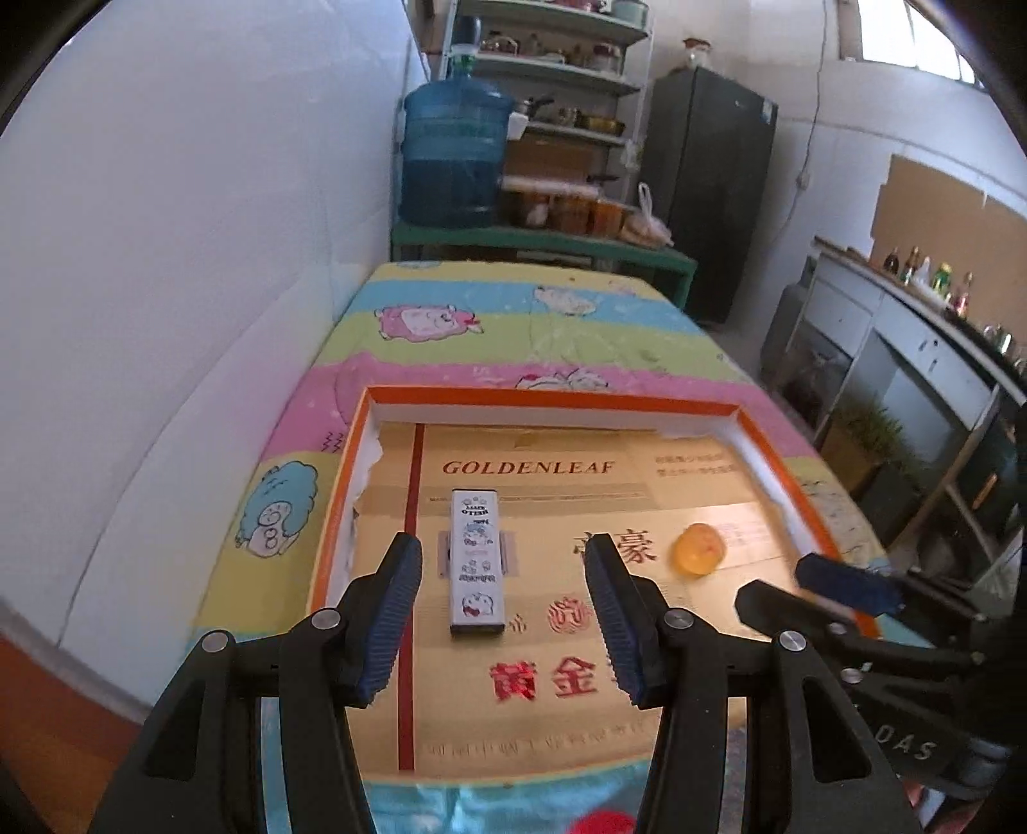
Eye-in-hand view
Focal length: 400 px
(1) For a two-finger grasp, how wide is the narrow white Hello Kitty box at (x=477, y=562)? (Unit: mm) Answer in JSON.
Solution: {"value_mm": 27}
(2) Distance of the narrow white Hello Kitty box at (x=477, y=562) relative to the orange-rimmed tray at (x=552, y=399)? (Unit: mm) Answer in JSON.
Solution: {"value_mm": 137}
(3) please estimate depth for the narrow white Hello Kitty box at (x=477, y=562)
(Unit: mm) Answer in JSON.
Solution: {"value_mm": 184}
